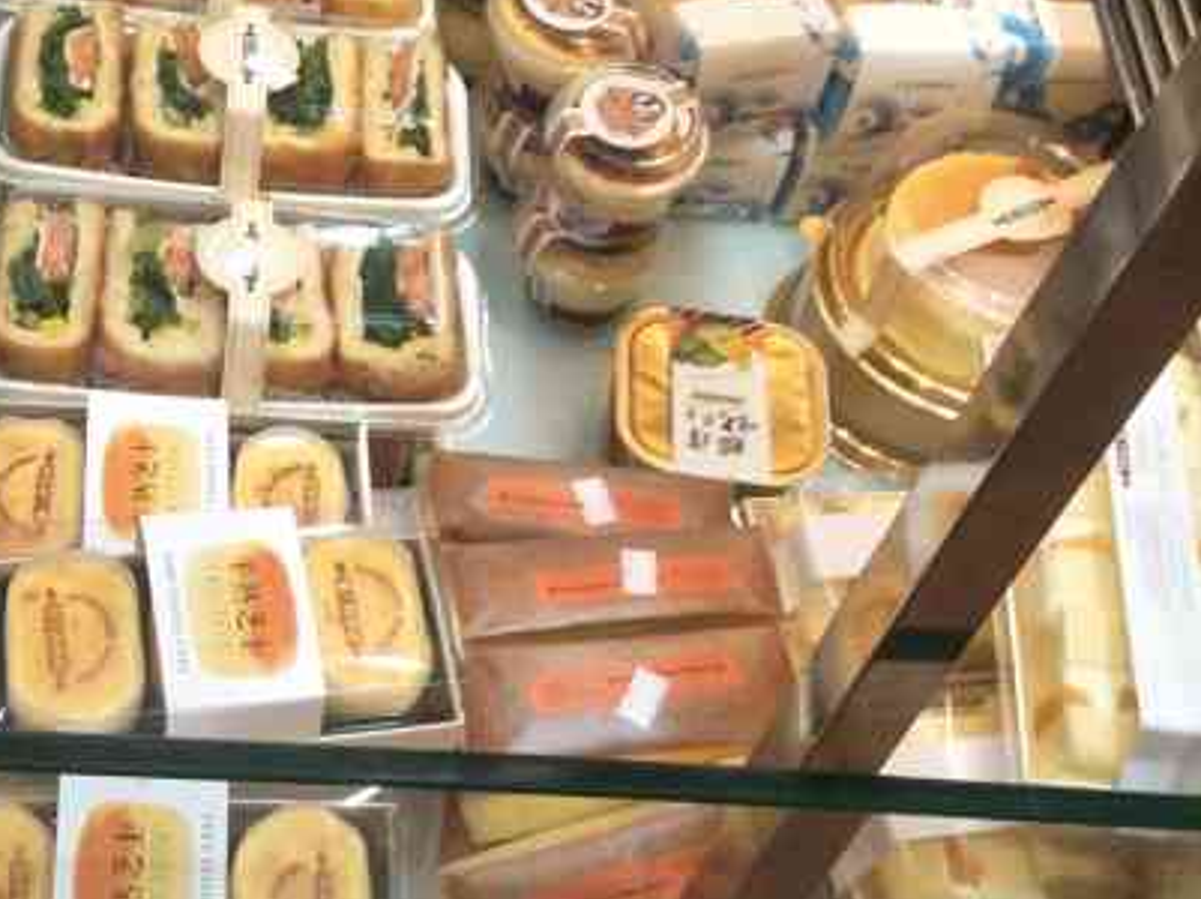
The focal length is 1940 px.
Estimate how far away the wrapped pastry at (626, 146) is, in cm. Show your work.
Endpoints: (542, 141), (710, 141)
Actual span ≈ 8.1 cm
Span in the image = 710 − 542 = 168 px
Distance = focal length × actual span ÷ span in the image = 1940 × 8.1 ÷ 168 = 93.5 cm
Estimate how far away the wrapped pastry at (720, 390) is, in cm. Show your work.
Endpoints: (609, 403), (830, 403)
Actual span ≈ 10.7 cm
Span in the image = 830 − 609 = 221 px
Distance = focal length × actual span ÷ span in the image = 1940 × 10.7 ÷ 221 = 93.9 cm
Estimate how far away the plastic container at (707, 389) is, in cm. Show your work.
Endpoints: (610, 400), (829, 400)
Actual span ≈ 10.6 cm
Span in the image = 829 − 610 = 219 px
Distance = focal length × actual span ÷ span in the image = 1940 × 10.6 ÷ 219 = 93.9 cm
